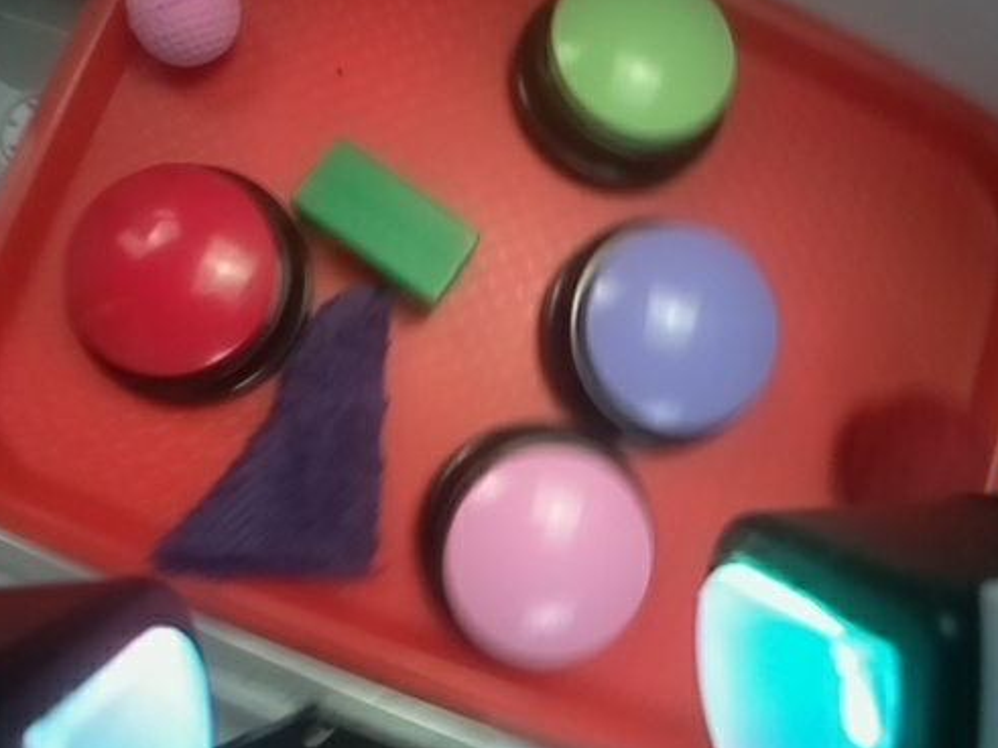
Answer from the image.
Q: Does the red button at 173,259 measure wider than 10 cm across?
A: no
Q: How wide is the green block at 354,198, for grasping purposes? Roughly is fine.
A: roughly 3 cm
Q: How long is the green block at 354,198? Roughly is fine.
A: roughly 6 cm
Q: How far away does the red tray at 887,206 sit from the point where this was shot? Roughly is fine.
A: roughly 28 cm
